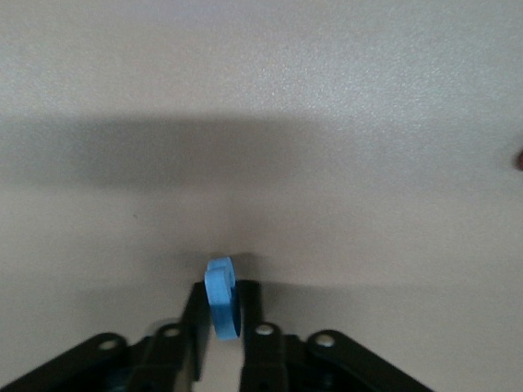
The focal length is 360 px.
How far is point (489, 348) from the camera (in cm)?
15.6
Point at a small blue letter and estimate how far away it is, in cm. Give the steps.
Pixel: (221, 297)
Endpoints: (216, 258), (230, 340)
Size in the image = √((230 − 216)² + (340 − 258)²) = 83 px
Physical size ≈ 3.2 cm
Distance = focal length × physical size ÷ size in the image = 360 × 3.2 ÷ 83 = 13.9 cm
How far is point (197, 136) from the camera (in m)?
0.148
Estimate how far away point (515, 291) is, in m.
0.152
